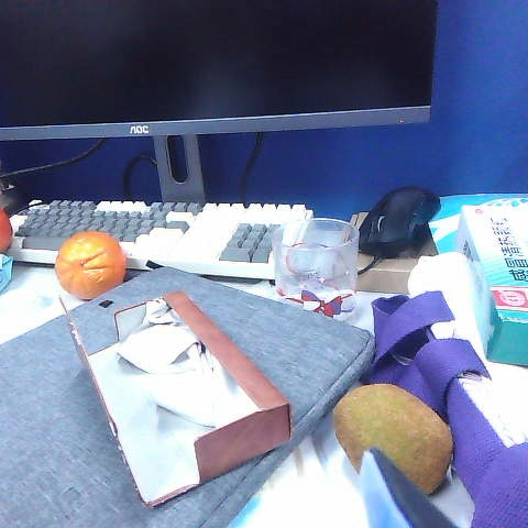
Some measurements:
claw tip to the fuzzy brown kiwi distance - 9 inches
side shift to align with the teal medicine box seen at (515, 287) - right by 8 inches
lateral move to align with the purple strap - right by 6 inches
remaining stroke from the fingertips to the teal medicine box - 8 inches
